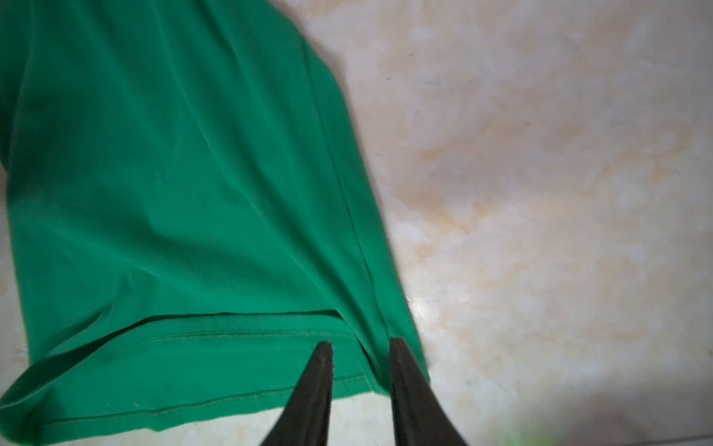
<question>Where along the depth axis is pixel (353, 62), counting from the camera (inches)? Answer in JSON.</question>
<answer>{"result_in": 7.6}</answer>
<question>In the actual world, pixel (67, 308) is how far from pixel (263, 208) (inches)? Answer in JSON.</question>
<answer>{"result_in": 7.7}</answer>
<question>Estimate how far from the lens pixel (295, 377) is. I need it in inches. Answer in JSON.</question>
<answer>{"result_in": 8.6}</answer>
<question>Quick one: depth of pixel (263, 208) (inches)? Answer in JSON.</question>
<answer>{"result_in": 7.3}</answer>
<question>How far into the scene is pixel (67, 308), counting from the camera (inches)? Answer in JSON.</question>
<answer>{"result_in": 8.4}</answer>
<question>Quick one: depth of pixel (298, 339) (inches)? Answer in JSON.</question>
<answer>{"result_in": 8.3}</answer>
